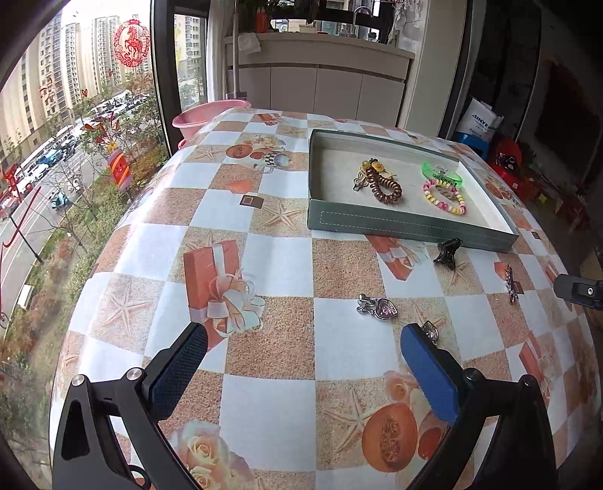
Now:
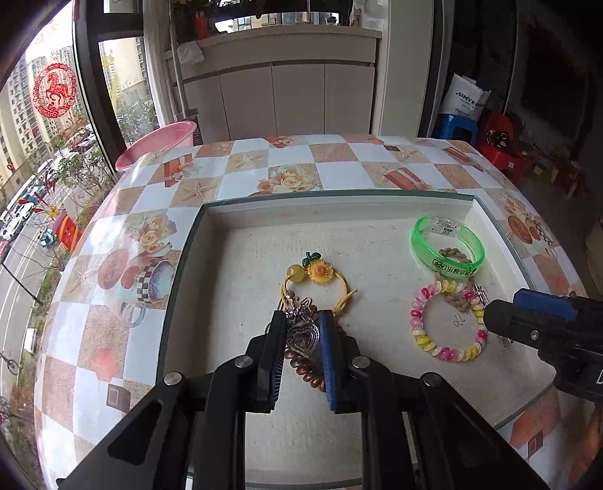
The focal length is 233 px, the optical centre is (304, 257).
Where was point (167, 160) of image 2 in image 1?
[260, 113]
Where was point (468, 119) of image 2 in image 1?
[480, 139]
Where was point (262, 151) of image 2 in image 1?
[329, 122]
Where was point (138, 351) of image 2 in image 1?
[270, 183]
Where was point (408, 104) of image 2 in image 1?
[429, 119]
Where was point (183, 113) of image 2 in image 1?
[234, 94]
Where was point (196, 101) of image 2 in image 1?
[246, 85]
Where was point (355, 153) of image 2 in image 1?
[389, 134]
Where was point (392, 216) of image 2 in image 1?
[411, 160]
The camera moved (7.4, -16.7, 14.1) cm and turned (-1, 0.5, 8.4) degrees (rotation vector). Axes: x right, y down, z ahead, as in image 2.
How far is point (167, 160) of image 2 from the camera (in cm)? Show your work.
Same point in image 1: (260, 113)
Lens distortion: too large to triangulate
Depth by eye ≈ 32.7 cm
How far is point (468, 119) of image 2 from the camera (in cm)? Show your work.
Same point in image 1: (480, 139)
Lens distortion: too large to triangulate
Depth by eye ≈ 104.2 cm
